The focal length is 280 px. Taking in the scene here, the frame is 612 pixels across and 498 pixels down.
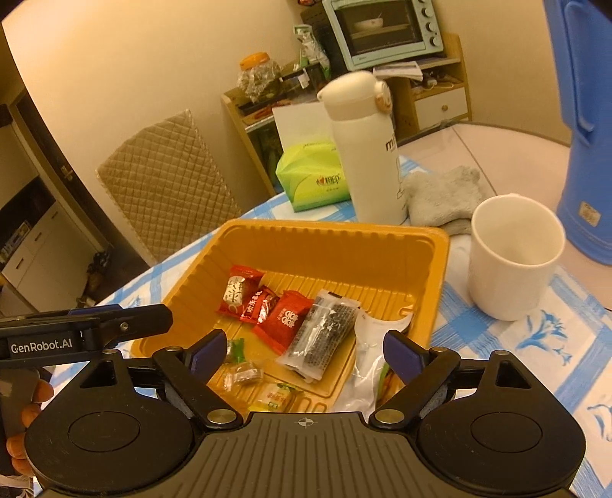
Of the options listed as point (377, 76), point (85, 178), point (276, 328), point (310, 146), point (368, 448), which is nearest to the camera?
point (368, 448)

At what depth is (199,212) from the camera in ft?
3.413

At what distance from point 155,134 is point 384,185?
908 millimetres

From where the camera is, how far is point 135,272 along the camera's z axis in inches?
83.45

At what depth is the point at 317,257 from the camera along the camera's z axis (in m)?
0.307

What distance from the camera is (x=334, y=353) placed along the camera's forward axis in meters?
0.256

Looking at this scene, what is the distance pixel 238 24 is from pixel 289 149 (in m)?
0.926

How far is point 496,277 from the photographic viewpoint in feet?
0.586

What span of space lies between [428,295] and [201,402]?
0.560ft

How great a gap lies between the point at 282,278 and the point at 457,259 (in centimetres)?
20.4

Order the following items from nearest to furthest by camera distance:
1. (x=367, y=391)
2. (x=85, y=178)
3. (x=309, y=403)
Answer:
(x=367, y=391), (x=309, y=403), (x=85, y=178)

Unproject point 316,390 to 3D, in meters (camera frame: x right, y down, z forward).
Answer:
(0.009, 0.111, 0.236)

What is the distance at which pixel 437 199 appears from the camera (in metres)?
0.314

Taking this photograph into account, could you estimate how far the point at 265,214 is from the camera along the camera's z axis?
0.464 m

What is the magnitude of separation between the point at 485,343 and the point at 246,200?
1.261 m

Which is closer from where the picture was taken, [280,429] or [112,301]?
[280,429]

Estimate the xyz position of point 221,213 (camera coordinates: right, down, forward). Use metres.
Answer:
(-0.328, -0.198, 1.069)

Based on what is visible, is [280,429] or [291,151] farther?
[291,151]

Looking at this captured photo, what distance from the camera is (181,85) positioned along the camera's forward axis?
91.0cm

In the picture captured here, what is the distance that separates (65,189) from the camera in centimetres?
212.8

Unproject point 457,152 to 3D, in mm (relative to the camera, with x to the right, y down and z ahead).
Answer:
(263, -194, 419)

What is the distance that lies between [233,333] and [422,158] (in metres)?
0.403

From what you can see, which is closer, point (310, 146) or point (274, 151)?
point (310, 146)
